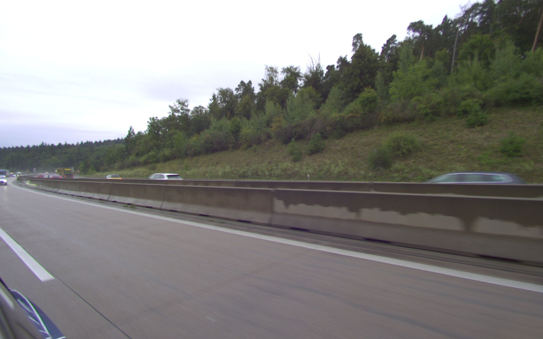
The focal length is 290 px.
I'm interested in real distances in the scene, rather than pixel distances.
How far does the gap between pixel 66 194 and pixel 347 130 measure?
109ft

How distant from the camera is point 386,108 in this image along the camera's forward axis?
122ft

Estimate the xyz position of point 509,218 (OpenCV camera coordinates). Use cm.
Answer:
(395, 79, 490)

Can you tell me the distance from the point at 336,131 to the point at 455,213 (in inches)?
1406

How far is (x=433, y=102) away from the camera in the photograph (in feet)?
110

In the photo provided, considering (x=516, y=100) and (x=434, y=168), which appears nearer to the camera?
(x=434, y=168)

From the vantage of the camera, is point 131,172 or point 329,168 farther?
point 131,172

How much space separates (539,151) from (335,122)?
21.1 meters

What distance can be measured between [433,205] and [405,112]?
33.6m

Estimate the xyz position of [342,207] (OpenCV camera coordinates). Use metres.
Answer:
(1.64, 0.85, 6.73)

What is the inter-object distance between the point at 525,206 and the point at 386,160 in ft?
84.1

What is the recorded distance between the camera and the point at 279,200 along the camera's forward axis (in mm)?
7945

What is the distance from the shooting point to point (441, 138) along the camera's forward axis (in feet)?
97.9

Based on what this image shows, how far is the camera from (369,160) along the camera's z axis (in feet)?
99.4

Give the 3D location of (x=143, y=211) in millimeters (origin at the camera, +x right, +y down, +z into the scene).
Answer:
(-5269, 1697, 11743)

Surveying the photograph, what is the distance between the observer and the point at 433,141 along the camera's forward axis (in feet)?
98.2

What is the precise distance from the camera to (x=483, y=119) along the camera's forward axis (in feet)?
93.1

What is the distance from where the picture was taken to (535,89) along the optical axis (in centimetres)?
2813

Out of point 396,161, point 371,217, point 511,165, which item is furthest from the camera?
point 396,161

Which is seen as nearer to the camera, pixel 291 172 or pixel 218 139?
pixel 291 172

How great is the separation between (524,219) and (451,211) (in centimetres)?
101

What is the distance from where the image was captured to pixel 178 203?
1118 cm

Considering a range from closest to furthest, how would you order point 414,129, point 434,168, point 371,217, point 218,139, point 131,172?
point 371,217
point 434,168
point 414,129
point 218,139
point 131,172
